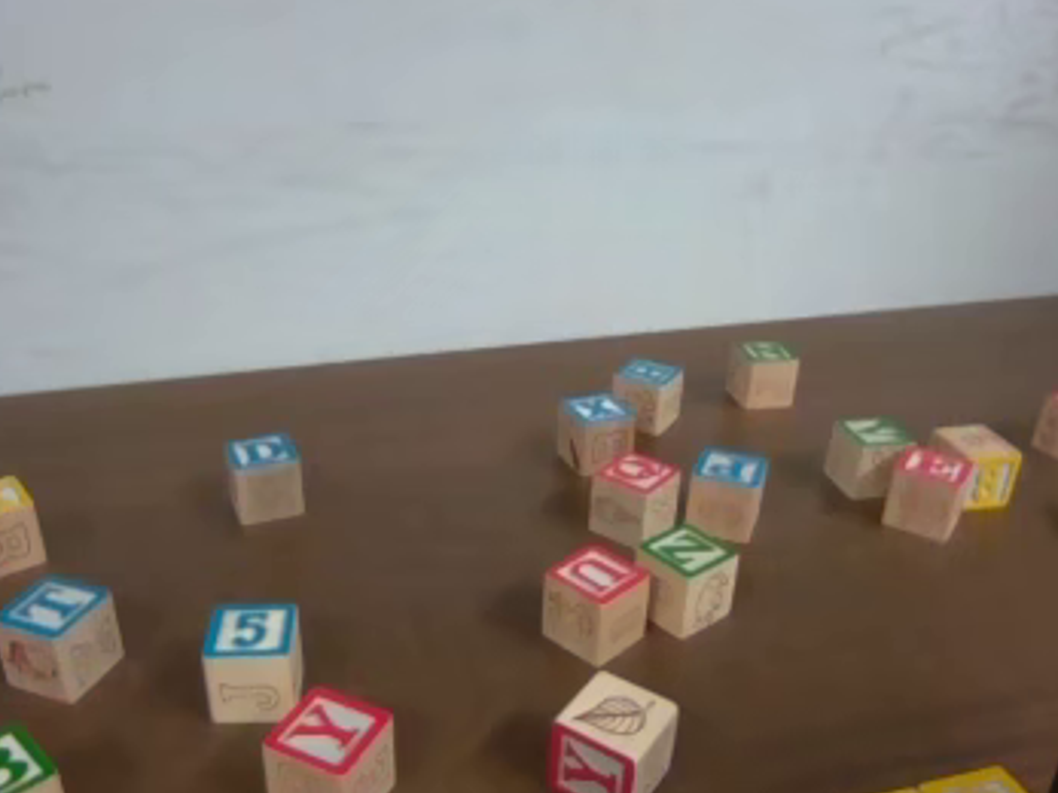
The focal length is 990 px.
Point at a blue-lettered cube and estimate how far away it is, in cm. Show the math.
Location: (59, 645)
Edge pixels: (45, 581), (71, 700)
Apparent span = √((71 - 45)² + (700 - 581)²) = 122 px
True span ≈ 4.5 cm
Depth = focal length × true span / apparent span = 990 × 4.5 / 122 = 36.5 cm
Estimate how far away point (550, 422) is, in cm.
56.3
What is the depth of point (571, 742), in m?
0.31
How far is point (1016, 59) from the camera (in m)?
0.67
